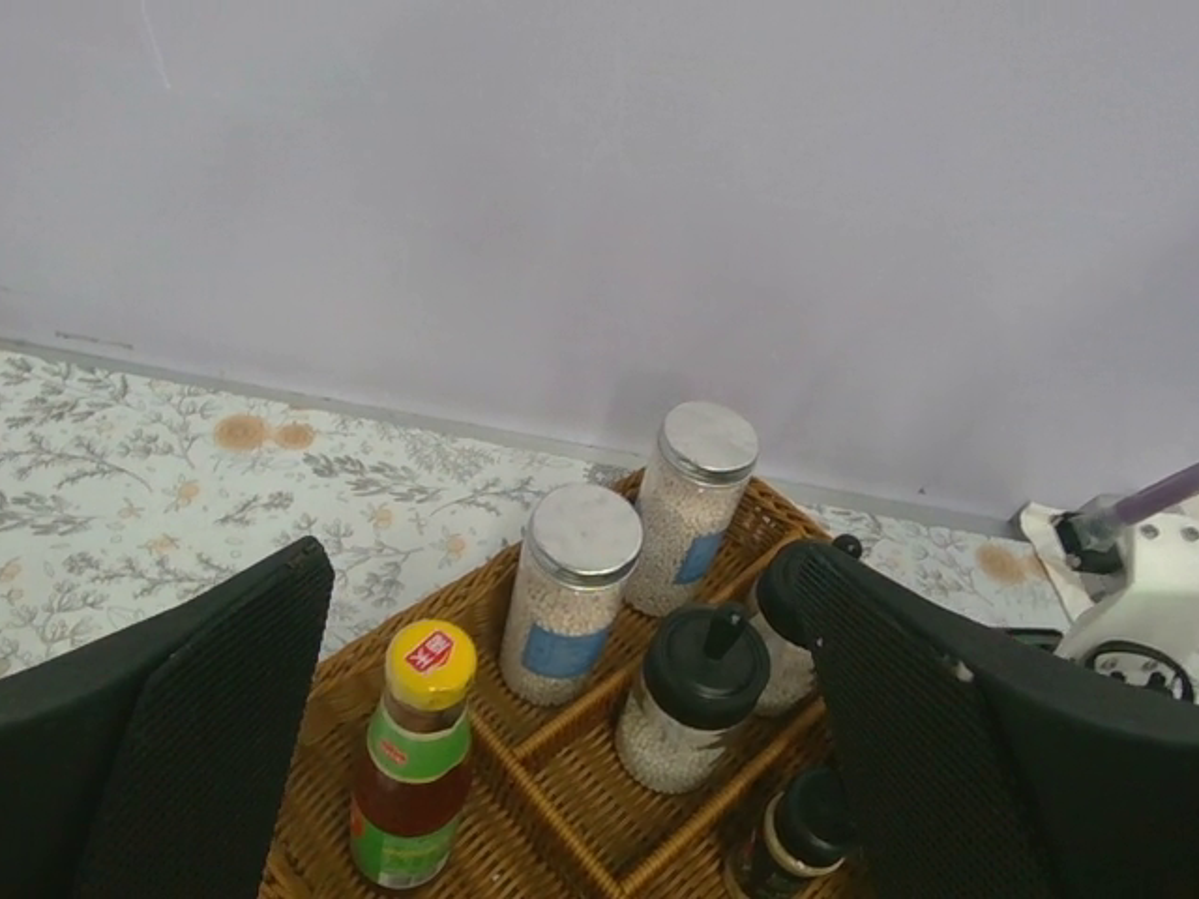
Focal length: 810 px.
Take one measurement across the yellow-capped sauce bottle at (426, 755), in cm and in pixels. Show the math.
True size: about 4.7 cm
Endpoints: (357, 752), (467, 758)
Apparent size = sqrt((467 - 357)^2 + (758 - 752)^2) = 110 px
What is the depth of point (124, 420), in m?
0.607
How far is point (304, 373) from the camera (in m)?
0.659
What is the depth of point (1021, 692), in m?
0.080
